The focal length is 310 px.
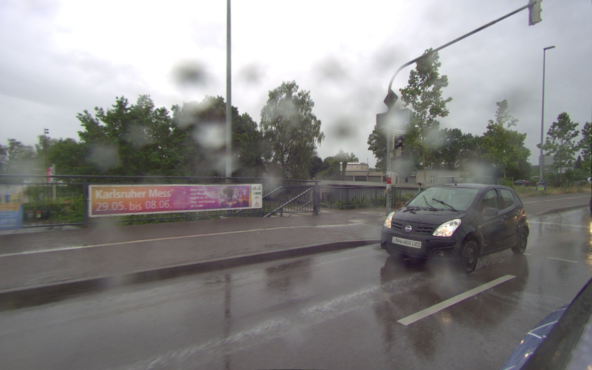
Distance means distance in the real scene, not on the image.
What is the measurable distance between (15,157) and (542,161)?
105643 millimetres

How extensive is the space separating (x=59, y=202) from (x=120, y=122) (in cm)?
2755

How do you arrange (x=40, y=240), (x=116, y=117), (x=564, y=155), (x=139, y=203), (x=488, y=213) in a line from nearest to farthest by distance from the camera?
(x=488, y=213)
(x=40, y=240)
(x=139, y=203)
(x=116, y=117)
(x=564, y=155)

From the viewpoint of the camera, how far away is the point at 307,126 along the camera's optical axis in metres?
40.1

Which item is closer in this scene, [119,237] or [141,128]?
[119,237]

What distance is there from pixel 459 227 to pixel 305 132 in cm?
3924

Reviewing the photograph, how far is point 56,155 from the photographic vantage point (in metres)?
31.6

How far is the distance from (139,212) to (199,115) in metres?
29.7

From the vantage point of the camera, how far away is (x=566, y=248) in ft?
21.9

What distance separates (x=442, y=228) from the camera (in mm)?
5248

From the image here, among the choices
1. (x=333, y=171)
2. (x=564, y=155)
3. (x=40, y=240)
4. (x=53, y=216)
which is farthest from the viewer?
(x=333, y=171)

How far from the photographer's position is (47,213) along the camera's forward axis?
730 cm

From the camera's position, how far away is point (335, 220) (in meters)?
10.3

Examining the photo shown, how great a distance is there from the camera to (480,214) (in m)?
5.29

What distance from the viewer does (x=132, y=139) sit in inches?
1196

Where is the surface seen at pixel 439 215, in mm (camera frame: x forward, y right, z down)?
(5355, 2587, 567)

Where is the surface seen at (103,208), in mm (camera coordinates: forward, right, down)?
(7916, -4872, 666)

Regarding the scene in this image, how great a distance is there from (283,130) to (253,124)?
4243 millimetres

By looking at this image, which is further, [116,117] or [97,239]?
[116,117]

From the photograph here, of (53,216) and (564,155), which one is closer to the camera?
(53,216)

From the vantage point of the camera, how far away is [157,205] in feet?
28.4

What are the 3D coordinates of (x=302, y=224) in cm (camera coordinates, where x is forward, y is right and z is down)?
(904, 32, 121)

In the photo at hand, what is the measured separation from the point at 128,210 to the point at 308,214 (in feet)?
19.9
